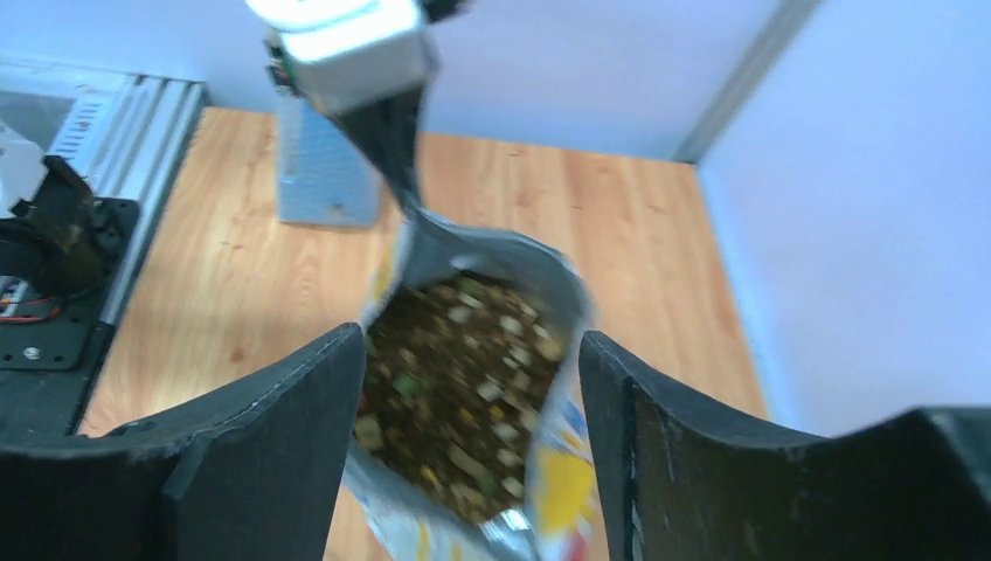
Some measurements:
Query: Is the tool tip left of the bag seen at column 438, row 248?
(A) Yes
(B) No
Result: B
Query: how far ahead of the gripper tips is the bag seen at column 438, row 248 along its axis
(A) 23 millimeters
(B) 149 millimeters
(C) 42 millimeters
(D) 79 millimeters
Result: B
